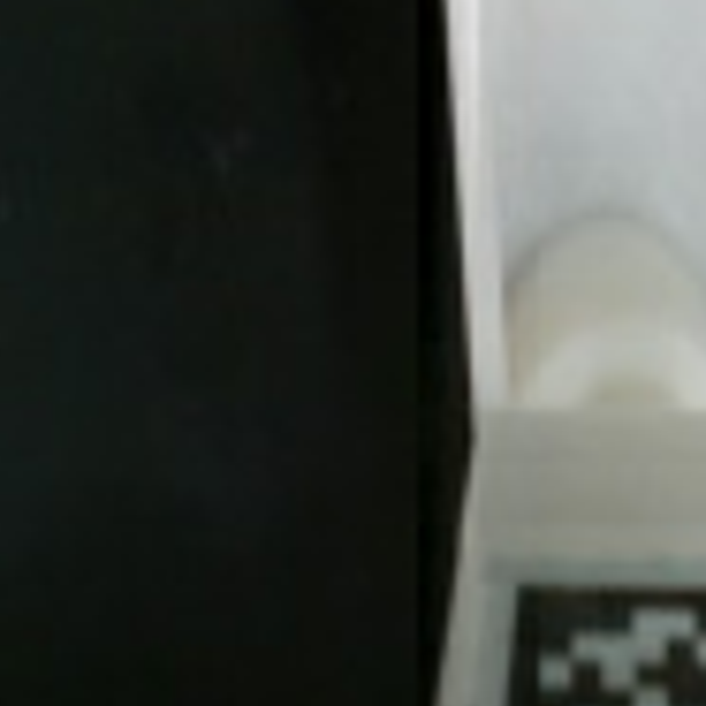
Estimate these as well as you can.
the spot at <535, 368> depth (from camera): 14.6 centimeters.
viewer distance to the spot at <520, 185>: 15.3 centimeters.
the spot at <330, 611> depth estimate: 16.8 centimeters.
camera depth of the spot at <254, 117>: 15.7 centimeters.
